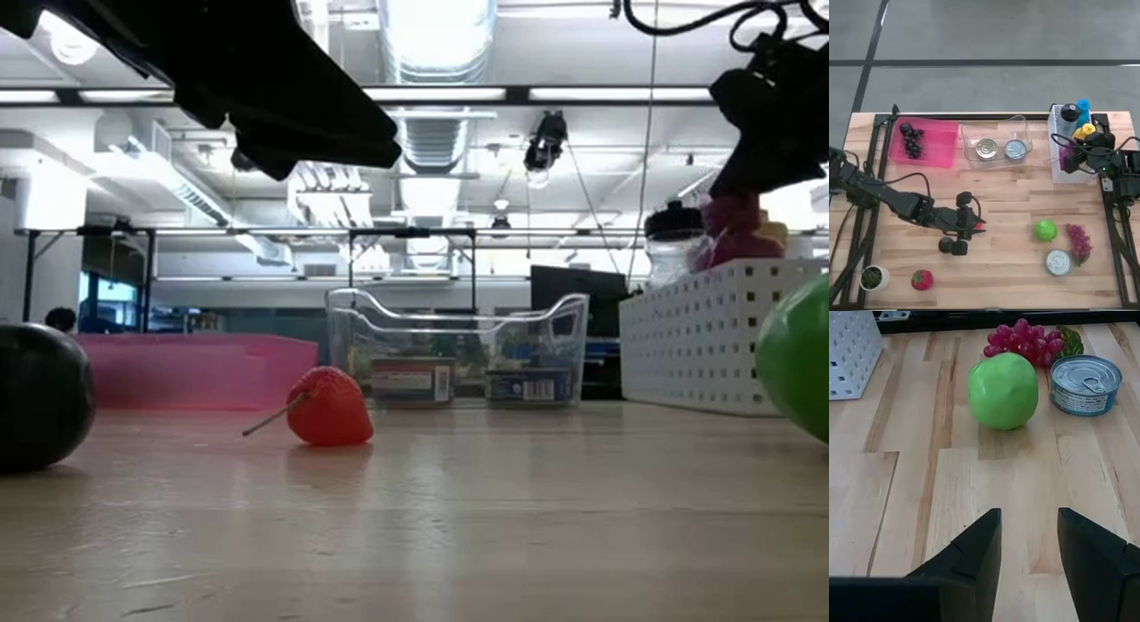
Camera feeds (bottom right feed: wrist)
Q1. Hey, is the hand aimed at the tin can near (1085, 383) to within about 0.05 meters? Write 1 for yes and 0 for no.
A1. 0

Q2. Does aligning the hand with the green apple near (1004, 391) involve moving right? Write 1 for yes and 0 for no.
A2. 0

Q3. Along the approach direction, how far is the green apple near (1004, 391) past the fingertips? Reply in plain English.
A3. The fingertips would draw even with the green apple near (1004, 391) after a forward move of 189 millimeters.

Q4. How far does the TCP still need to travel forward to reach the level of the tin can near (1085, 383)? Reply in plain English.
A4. Measured along the approach axis, the fingertips are short of the tin can near (1085, 383) by 250 millimeters.

